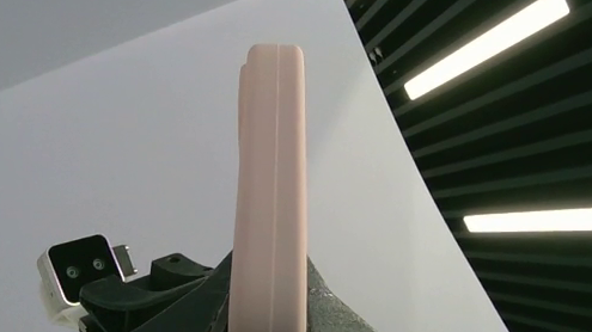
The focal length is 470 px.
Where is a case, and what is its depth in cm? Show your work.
Location: (269, 211)
Edge pixels: (233, 243), (306, 243)
Span in the image = 306 − 233 = 73 px
True span ≈ 1.3 cm
Distance from the camera = focal length × true span / span in the image = 470 × 1.3 / 73 = 8.4 cm
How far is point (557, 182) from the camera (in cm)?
217.8
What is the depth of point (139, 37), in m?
0.836
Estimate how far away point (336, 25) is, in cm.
95.5
